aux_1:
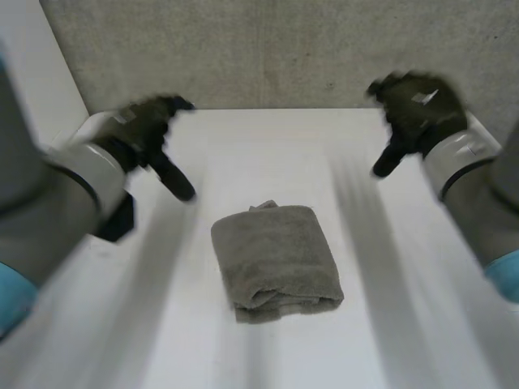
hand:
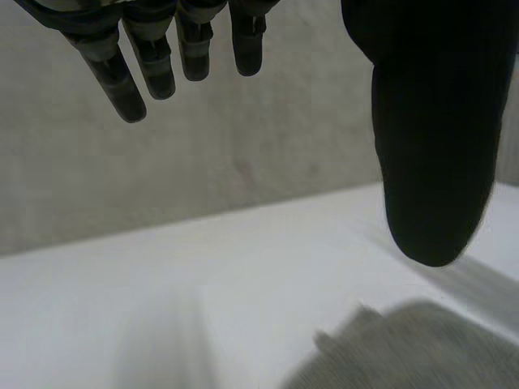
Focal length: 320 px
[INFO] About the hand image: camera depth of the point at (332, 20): 70.8cm
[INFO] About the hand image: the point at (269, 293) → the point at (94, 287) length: 28.1cm
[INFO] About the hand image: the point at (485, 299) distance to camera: 40.1cm
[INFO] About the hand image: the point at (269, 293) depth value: 45.5cm
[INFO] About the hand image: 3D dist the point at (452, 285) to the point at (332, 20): 59.5cm
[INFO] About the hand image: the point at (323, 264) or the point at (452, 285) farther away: The point at (323, 264)
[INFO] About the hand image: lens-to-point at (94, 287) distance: 50.2cm
